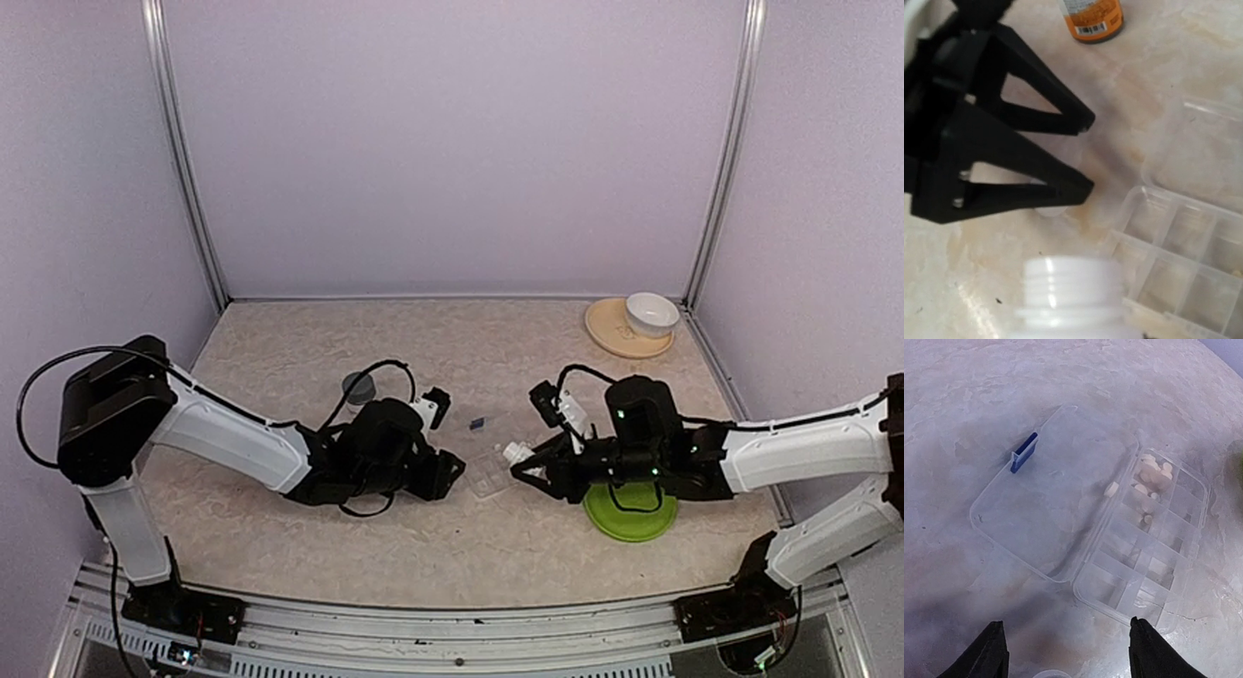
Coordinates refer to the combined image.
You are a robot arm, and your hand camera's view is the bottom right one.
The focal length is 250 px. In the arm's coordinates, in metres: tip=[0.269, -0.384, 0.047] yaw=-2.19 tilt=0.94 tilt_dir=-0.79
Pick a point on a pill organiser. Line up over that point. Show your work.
Pill organiser: at (1110, 582)
Where the gripper would land: (1052, 630)
Gap right in the picture ≈ 0.036 m
Gap up in the picture ≈ 0.028 m
Picture right, in the arm's axes = (cos(yaw), sin(yaw)) = (cos(-2.19), sin(-2.19)) = (-0.580, -0.814)
Picture up, in the arm's axes = (-sin(yaw), cos(yaw)) = (0.814, -0.580)
Move = gap right × picture right + gap up × picture up = 0.036 × (-0.580, -0.814) + 0.028 × (0.814, -0.580) = (0.002, -0.046) m
Goal = tip + move = (0.269, -0.384) + (0.002, -0.046) = (0.271, -0.430) m
Distance to move = √(0.002² + (-0.046)²) = 0.046 m
Lined up already (within 0.02 m)? 0.046 ≥ 0.02, so no
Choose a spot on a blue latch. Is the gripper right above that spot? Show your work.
Blue latch: at (1023, 452)
Where the gripper would land: (1052, 630)
Gap right in the picture ≈ -0.022 m
Gap up in the picture ≈ 0.110 m
Picture right, in the arm's axes = (cos(yaw), sin(yaw)) = (cos(-2.19), sin(-2.19)) = (-0.580, -0.814)
Picture up, in the arm's axes = (-sin(yaw), cos(yaw)) = (0.814, -0.580)
Move = gap right × picture right + gap up × picture up = -0.022 × (-0.580, -0.814) + 0.110 × (0.814, -0.580) = (0.102, -0.046) m
Goal = tip + move = (0.269, -0.384) + (0.102, -0.046) = (0.371, -0.430) m
Distance to move = √(0.102² + (-0.046)²) = 0.112 m
Lined up (within 0.02 m)? 0.112 ≥ 0.02, so no
